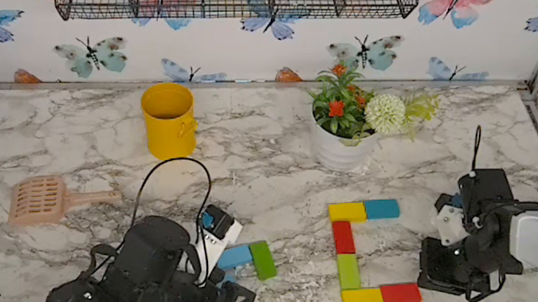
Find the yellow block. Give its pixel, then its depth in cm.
(355, 301), 93.1 cm
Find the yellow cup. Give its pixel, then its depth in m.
(169, 112), 1.043 m
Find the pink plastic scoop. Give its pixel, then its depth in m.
(36, 200), 1.037 m
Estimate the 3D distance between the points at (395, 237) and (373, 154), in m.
0.179
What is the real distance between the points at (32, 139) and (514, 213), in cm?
84.5
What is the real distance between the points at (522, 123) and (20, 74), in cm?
101.9
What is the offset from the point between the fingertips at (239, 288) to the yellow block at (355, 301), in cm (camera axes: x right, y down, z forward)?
18.2, 5.0, 12.0
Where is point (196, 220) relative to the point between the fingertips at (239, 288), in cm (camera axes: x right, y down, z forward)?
-5.3, -10.6, -11.0
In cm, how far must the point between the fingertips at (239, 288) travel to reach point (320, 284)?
20.0
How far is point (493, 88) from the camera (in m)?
1.240
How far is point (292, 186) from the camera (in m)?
1.084
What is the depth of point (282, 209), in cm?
104.9
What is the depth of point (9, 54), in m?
1.214
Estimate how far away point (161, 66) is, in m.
1.246
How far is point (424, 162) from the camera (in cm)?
111.0
